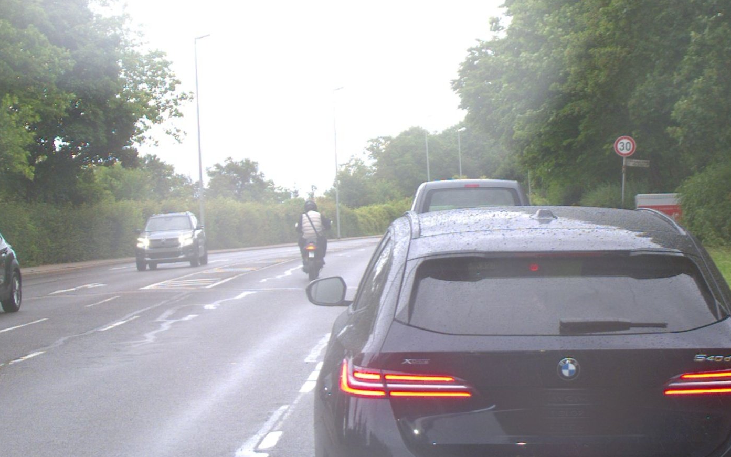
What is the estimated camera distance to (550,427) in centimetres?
611

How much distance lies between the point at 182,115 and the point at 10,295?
45.0 metres

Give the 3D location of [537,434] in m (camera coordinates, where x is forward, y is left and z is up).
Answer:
(6.12, -0.58, -0.69)

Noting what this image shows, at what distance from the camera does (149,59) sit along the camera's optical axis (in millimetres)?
70262

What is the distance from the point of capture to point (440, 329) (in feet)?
20.3

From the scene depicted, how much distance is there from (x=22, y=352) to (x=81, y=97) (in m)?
42.3

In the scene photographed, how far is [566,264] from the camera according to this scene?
619 cm

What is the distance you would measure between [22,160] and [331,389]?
185 ft

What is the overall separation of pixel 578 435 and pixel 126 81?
60.4 m

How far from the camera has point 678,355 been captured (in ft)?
20.2

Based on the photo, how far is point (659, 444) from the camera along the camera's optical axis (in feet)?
20.0

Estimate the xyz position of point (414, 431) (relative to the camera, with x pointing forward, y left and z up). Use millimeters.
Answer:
(6154, -167, -689)

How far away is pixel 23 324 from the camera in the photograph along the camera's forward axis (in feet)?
81.4

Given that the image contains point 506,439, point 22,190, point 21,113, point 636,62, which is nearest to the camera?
point 506,439

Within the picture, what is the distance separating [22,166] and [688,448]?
6223cm

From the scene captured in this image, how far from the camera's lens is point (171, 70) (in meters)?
72.1

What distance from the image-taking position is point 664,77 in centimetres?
3007

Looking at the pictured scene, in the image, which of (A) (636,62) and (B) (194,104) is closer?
(A) (636,62)

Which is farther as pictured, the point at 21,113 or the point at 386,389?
the point at 21,113

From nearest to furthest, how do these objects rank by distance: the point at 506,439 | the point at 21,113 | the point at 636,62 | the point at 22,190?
the point at 506,439 → the point at 636,62 → the point at 21,113 → the point at 22,190

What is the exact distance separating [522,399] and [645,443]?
1.45ft

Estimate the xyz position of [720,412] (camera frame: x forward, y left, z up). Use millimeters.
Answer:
(6191, -1220, -627)

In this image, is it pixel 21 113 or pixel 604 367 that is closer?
pixel 604 367
